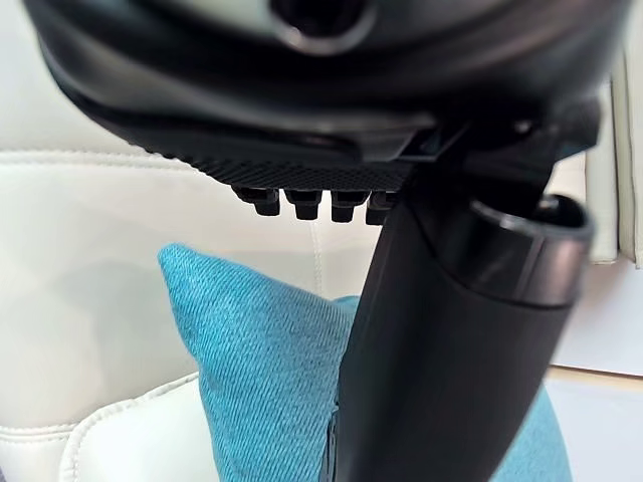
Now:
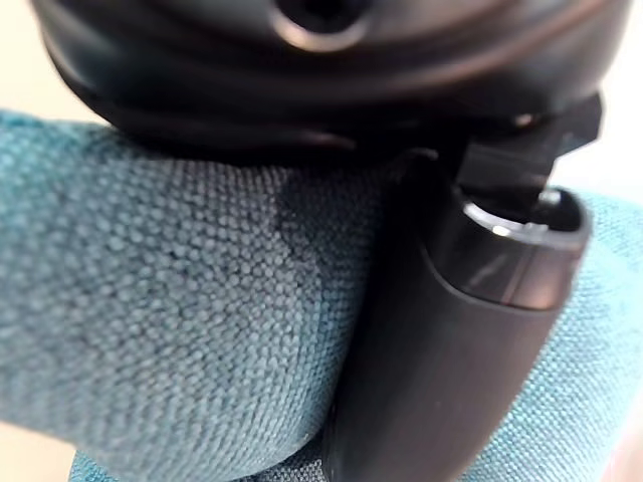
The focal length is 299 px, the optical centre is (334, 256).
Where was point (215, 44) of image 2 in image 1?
on the gripper
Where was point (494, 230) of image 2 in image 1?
moved
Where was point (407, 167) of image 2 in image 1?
moved
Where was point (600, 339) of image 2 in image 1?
out of view
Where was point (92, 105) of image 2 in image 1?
on the gripper
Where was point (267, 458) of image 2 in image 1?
out of view
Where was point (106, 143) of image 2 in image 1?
moved
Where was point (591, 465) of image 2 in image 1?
out of view
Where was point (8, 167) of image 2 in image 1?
out of view
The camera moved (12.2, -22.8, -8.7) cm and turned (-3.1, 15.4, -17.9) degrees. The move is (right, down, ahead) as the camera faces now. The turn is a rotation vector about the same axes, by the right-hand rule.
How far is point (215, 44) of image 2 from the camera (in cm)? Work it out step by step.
Same point in image 1: it moves with the camera, so can't triangulate
Depth: about 4.1 cm
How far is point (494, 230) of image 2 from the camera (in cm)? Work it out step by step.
Same point in image 1: it moved, so can't triangulate
Depth: about 4.8 cm
